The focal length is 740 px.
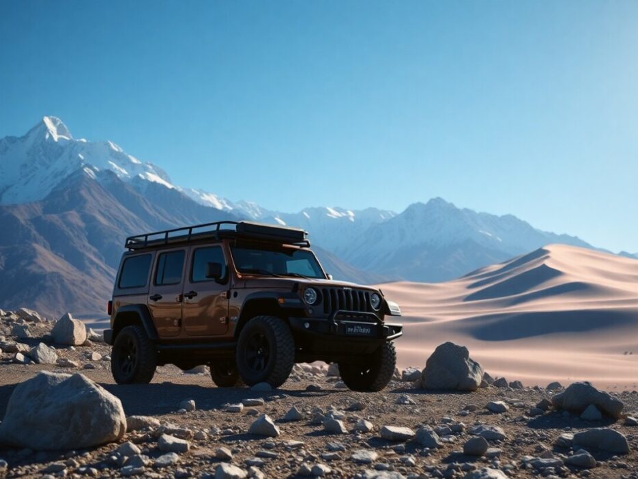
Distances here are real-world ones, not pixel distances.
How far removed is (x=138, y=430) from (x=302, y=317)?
10.9 feet

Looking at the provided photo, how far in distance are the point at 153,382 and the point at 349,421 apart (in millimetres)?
5733

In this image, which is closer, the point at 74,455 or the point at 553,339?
the point at 74,455

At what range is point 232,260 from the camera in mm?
10327

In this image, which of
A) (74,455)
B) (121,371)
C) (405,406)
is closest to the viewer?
(74,455)

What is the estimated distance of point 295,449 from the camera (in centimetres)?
629

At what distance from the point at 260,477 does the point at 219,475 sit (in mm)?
305

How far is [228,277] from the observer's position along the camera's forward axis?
33.7 feet

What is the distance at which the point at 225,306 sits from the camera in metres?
10.2

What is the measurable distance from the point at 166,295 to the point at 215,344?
136 centimetres

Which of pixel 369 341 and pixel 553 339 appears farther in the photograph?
pixel 553 339

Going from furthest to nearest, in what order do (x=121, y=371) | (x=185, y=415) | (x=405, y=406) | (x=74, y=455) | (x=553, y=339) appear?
1. (x=553, y=339)
2. (x=121, y=371)
3. (x=405, y=406)
4. (x=185, y=415)
5. (x=74, y=455)

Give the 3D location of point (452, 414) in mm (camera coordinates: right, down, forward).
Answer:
(1621, 2128, 8953)

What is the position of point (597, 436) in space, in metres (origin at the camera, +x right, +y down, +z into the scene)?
(2.59, 1.83, 6.82)

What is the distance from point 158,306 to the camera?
11317 mm

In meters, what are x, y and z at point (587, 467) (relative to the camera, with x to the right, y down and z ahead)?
(2.24, 1.89, 6.11)

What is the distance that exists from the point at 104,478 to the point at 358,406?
3.88m

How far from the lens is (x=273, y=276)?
34.3 feet

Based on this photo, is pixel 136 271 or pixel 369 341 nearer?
pixel 369 341

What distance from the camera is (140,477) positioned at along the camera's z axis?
5362mm

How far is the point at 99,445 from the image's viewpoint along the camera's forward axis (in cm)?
621

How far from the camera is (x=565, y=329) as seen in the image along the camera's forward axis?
259ft

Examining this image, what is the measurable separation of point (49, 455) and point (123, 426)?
0.63 m
